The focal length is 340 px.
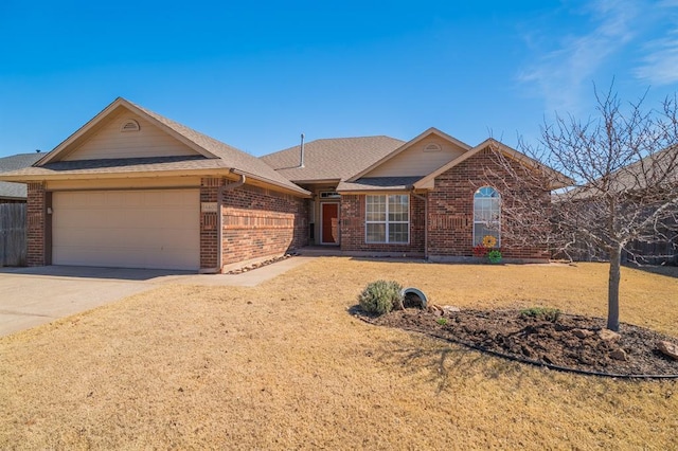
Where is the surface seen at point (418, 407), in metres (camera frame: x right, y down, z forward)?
(0.70, 1.60, 3.01)

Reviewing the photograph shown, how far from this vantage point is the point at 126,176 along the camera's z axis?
979 centimetres

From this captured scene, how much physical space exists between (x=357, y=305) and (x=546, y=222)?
338cm

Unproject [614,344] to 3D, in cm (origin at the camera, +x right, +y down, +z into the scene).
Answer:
(335, 144, 414)

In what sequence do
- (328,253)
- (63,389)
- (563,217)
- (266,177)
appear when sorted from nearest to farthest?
(63,389) → (563,217) → (266,177) → (328,253)

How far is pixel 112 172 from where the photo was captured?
32.4 feet

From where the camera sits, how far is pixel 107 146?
1139 cm

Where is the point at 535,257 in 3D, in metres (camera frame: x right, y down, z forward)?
(7.40, 1.22, 12.87)

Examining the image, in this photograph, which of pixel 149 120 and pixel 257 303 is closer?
pixel 257 303

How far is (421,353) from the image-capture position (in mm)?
4125

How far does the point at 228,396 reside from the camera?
319cm

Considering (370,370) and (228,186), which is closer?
(370,370)

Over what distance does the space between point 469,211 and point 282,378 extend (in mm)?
11230

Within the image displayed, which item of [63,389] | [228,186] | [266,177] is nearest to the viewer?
[63,389]

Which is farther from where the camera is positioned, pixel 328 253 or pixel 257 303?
pixel 328 253

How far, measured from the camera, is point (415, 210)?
47.2ft

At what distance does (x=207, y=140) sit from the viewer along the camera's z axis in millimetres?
12477

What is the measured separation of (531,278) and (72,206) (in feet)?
46.2

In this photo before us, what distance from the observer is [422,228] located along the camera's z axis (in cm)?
1432

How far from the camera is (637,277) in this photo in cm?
989

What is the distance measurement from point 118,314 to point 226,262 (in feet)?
14.7

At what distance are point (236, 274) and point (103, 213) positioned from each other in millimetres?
4763

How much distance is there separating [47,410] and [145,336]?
5.74 feet
